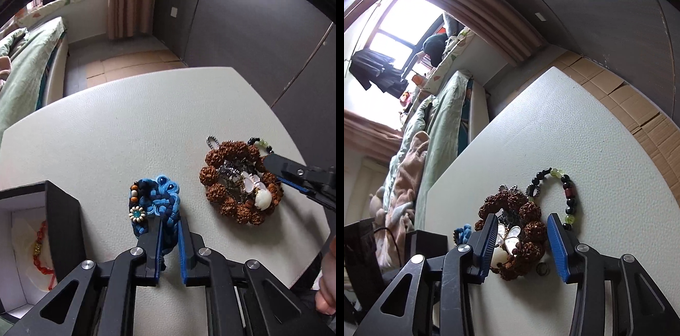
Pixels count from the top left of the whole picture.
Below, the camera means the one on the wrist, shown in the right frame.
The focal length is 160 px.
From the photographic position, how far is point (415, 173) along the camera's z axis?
1.735 ft

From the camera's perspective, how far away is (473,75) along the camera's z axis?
146.4cm

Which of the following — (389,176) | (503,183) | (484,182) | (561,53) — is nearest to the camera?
(503,183)

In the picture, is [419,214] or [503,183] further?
[419,214]

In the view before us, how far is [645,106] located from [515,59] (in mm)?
1244

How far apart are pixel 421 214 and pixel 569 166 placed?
0.442 m

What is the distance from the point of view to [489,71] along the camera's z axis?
147.2 centimetres

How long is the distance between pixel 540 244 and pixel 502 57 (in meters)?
1.741

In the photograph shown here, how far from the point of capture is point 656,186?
75mm

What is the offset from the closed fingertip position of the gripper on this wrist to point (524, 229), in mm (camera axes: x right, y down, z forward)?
(2, 8, 2)

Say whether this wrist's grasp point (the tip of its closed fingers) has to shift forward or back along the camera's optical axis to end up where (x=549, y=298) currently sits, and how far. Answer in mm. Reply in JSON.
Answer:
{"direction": "back", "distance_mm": 28}

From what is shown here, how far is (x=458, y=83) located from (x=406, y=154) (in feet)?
2.121

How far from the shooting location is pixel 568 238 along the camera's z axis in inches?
3.11

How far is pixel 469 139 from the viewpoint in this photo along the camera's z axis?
77.6cm

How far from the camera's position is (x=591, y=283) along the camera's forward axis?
0.152ft

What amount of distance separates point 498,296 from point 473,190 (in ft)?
0.514

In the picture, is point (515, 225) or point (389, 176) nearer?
point (515, 225)

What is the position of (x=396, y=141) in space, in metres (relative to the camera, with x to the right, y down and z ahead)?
(-1.544, -0.379, 1.688)

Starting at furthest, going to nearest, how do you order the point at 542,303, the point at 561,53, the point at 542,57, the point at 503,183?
the point at 542,57 → the point at 561,53 → the point at 503,183 → the point at 542,303

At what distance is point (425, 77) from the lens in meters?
1.426

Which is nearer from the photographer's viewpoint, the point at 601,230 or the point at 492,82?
the point at 601,230

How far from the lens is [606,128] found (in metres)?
0.121

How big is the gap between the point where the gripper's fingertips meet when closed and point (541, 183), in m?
0.046

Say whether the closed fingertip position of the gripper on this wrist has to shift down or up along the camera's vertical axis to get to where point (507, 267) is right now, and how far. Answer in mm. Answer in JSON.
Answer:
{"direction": "down", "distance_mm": 34}

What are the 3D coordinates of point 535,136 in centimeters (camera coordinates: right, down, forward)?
(2.7, -3.8, 18.6)

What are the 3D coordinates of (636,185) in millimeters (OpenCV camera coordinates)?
(89, 11, 88)

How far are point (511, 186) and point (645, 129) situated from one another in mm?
594
